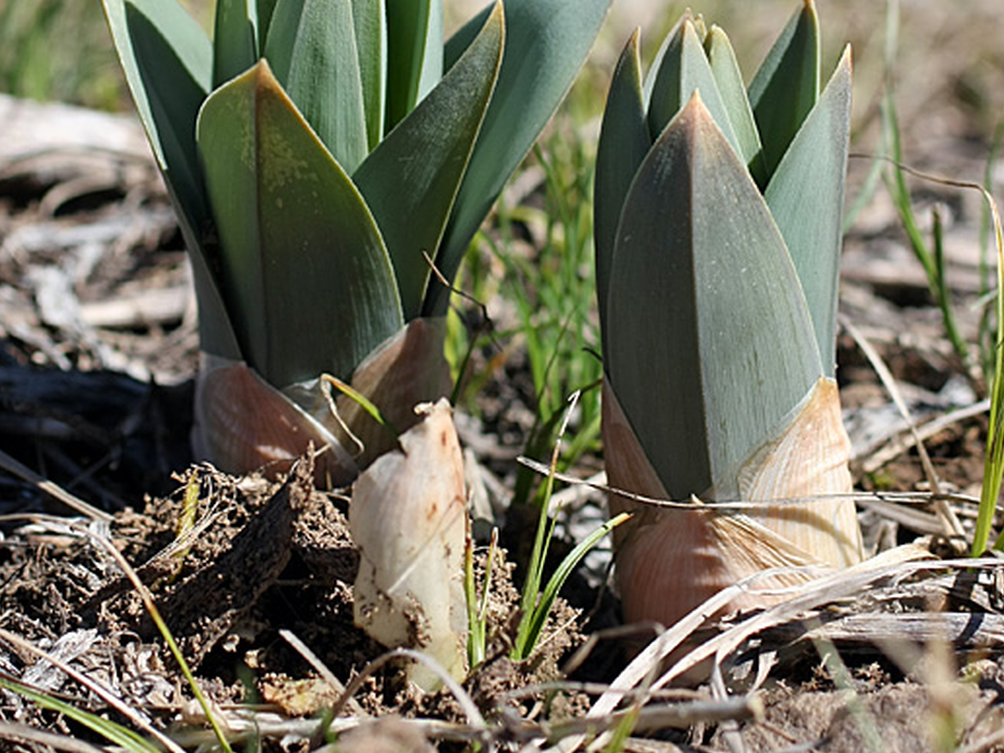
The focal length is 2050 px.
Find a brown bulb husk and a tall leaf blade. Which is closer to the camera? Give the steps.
Brown bulb husk: at (415, 545), depth ~ 35.1 cm
Tall leaf blade: at (164, 100), depth ~ 40.2 cm
Compare the depths: 35.1 < 40.2
Closer to the camera: brown bulb husk
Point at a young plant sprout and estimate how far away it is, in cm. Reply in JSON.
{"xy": [337, 148], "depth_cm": 38.6}
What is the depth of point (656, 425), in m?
0.369
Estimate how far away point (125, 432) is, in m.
0.442
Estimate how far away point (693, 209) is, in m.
0.351
